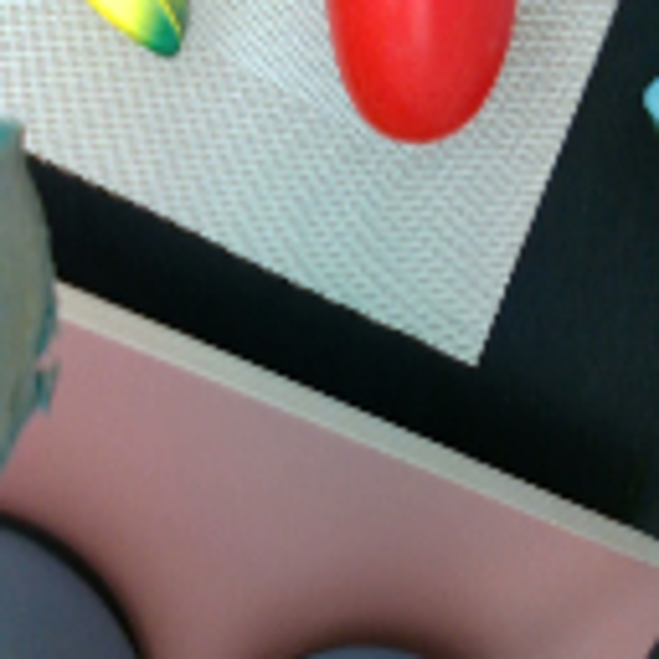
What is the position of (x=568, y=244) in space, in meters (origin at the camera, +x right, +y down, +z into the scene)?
(0.070, -0.020, 0.185)

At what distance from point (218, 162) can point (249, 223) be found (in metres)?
0.016

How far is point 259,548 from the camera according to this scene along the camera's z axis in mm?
186

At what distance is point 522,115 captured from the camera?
173 millimetres

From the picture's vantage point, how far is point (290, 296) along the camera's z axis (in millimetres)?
194

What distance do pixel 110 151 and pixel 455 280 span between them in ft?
0.343

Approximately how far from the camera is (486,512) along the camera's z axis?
0.599ft

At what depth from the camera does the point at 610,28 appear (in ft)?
0.545

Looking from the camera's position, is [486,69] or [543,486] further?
[543,486]

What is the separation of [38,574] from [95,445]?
0.041 meters

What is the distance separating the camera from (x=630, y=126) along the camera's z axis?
0.174 metres

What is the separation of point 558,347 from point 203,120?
0.119m

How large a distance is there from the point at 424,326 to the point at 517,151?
0.047 meters

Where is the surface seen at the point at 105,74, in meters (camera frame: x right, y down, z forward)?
(-0.061, -0.054, 0.174)

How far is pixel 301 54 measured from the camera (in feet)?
0.561

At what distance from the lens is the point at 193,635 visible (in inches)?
7.77

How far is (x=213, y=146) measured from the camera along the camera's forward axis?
0.588 ft

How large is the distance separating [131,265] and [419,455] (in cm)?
9.7

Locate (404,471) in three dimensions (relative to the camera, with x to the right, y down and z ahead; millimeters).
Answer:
(21, 29, 179)
